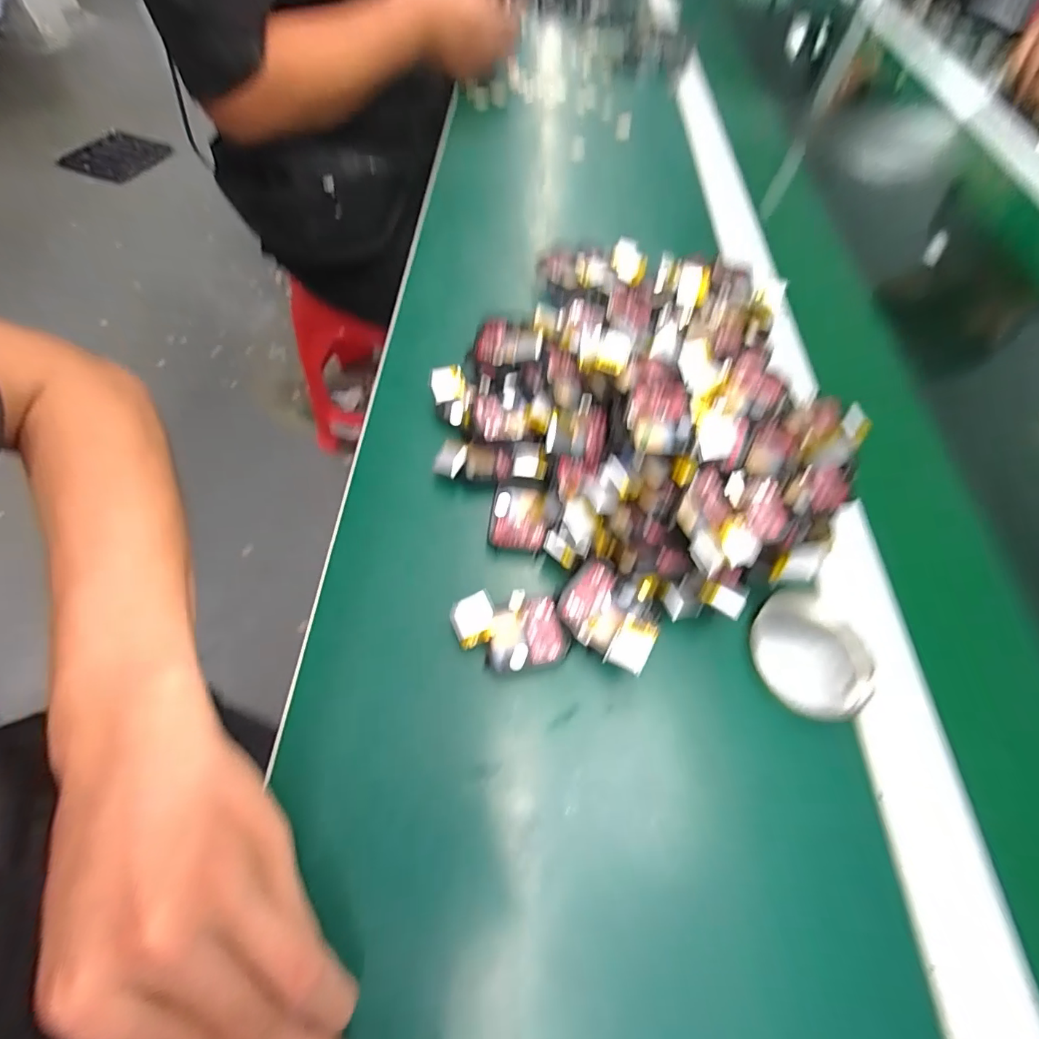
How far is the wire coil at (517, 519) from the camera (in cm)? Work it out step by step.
Endpoints: (519, 485), (518, 551)
Physical size ≈ 4.1 cm
Apparent size = √((519 - 518)² + (551 - 485)²) = 66 px
Focal length ≈ 490 px
Depth = focal length · physical size / apparent size = 490 · 4.1 / 66 = 30.4 cm
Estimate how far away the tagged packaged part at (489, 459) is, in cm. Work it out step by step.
Endpoints: (434, 460), (548, 466)
Physical size ≈ 7.3 cm
Apparent size = √((548 - 434)² + (466 - 460)²) = 114 px
Depth = focal length · physical size / apparent size = 490 · 7.3 / 114 = 31.4 cm
